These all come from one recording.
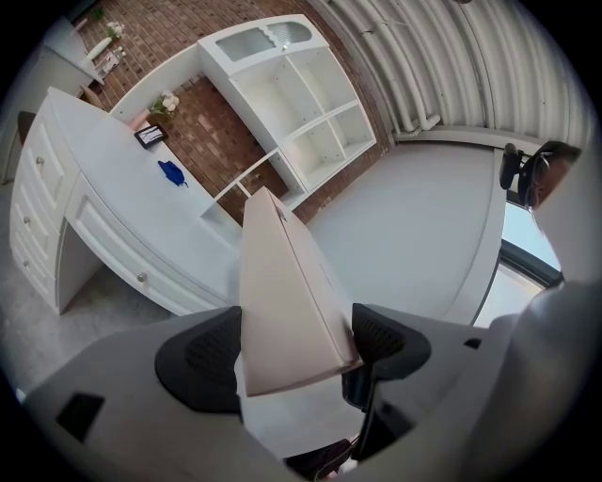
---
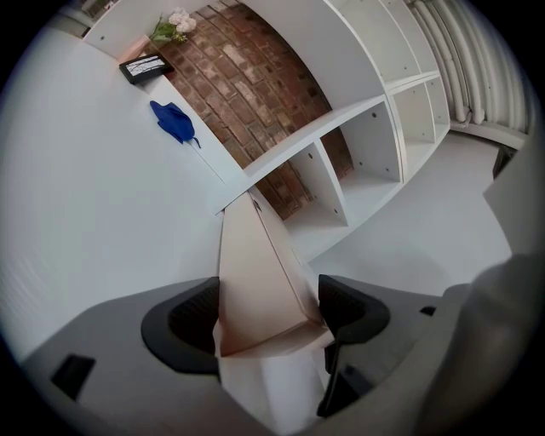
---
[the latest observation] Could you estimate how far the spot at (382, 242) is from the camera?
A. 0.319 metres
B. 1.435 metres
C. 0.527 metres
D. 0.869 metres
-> C
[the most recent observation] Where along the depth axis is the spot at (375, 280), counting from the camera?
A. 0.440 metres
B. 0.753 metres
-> A
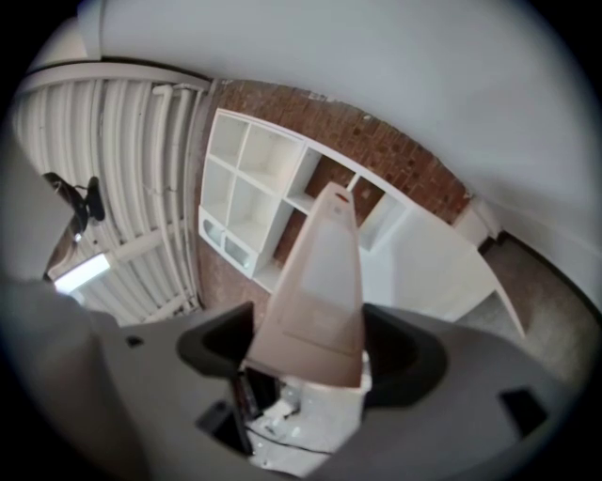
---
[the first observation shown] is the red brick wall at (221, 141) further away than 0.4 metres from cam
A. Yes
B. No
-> A
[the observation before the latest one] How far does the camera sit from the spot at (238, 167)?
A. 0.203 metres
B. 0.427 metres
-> B
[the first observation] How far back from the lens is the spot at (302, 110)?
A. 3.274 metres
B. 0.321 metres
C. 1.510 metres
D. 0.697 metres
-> D
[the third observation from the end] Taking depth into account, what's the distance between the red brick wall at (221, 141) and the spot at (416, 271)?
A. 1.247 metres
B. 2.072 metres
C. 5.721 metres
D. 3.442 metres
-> A
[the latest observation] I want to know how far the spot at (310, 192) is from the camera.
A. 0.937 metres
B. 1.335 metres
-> A
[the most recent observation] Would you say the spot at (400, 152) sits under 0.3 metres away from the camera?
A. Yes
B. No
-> B
